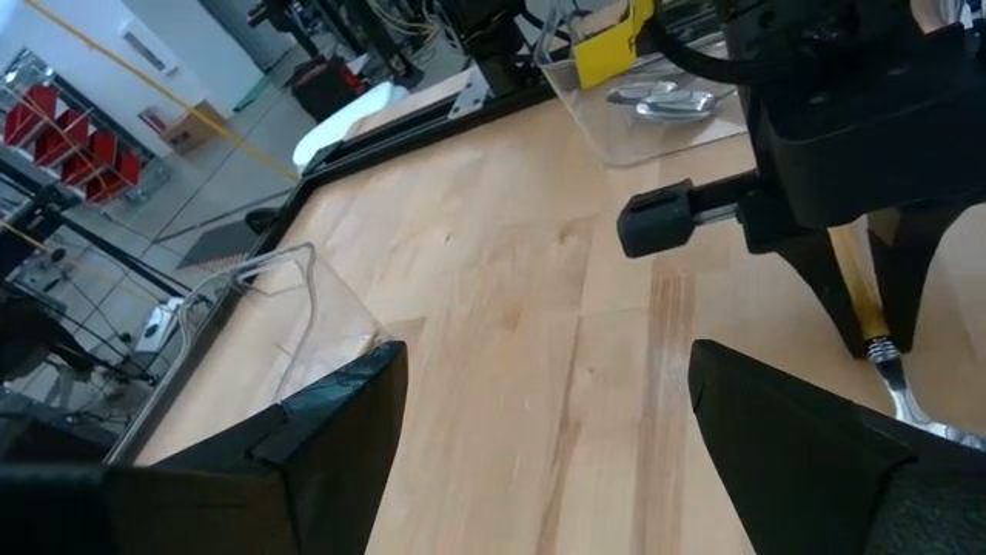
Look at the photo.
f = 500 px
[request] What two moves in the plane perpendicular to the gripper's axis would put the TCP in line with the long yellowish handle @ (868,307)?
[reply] 15.5cm to the right, 3.0cm down
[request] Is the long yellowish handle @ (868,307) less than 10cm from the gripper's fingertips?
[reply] no
